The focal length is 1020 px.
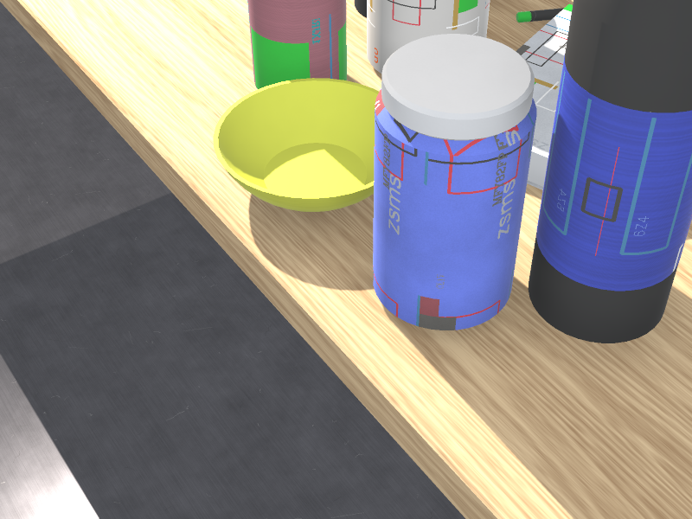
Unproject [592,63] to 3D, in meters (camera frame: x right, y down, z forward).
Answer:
(0.108, -0.086, 0.448)

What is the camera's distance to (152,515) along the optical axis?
1.296m

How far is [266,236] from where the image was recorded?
61.4 cm

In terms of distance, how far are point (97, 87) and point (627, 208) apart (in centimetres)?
41.3

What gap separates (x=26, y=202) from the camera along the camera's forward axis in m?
1.745

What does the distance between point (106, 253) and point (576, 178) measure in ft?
4.141

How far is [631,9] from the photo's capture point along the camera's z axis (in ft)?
1.389

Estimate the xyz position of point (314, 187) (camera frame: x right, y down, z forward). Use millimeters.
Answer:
(-20, -45, 641)

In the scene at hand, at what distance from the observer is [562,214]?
20.08 inches

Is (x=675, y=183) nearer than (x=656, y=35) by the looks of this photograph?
No

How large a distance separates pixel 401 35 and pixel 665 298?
0.868 feet

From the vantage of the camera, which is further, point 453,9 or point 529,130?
point 453,9

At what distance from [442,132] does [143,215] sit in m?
1.310

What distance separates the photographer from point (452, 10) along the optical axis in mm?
680

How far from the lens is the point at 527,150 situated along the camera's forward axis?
0.489 meters

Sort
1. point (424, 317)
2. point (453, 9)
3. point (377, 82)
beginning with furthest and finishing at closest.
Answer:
point (377, 82) > point (453, 9) > point (424, 317)

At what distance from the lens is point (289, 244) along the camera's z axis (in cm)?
60.9

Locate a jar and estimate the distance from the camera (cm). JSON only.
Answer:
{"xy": [450, 178], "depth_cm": 47.8}
